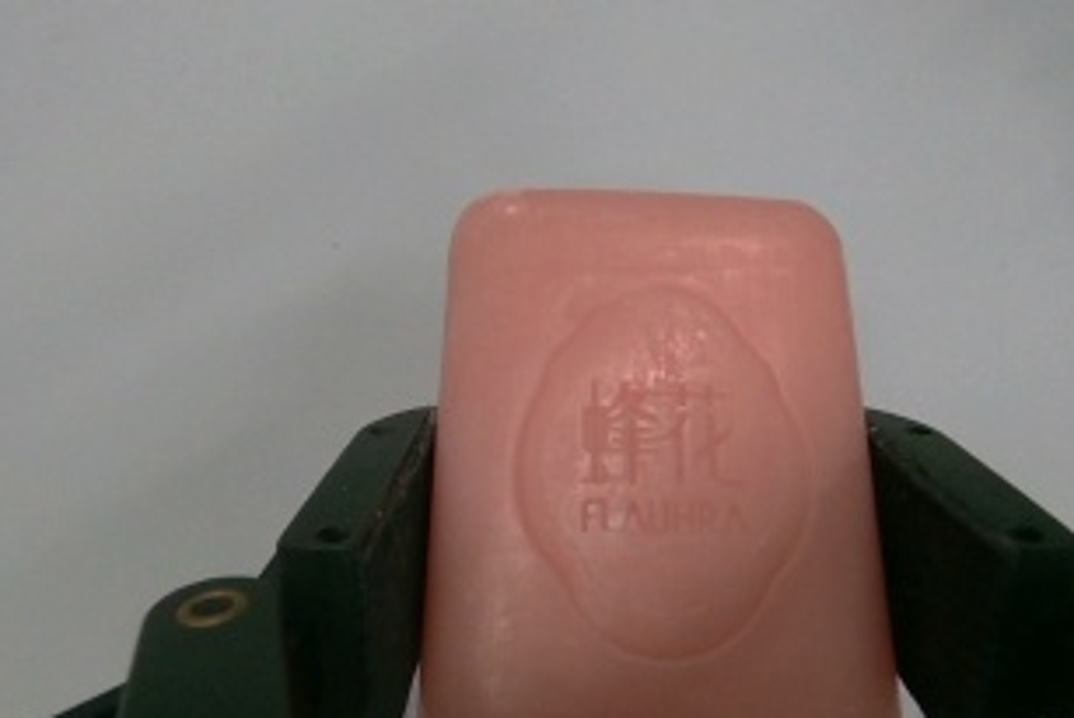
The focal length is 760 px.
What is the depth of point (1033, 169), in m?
0.18
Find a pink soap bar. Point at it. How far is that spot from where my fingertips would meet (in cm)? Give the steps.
Where the fingertips would meet: pixel (624, 471), depth ≈ 11.4 cm
Pink soap bar: pixel (659, 691), depth ≈ 7.0 cm
Forward = object depth - fingertip depth = 7.0 - 11.4 = -4.4 cm
Right of the fingertips ≈ 0.0 cm
Down from the fingertips ≈ 1.8 cm
Straight-line distance = √(forward² + right² + down²) = √((-4.4)² + 0.0² + 1.8²) = 4.8 cm
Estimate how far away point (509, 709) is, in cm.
7.0
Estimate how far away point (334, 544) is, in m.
0.06
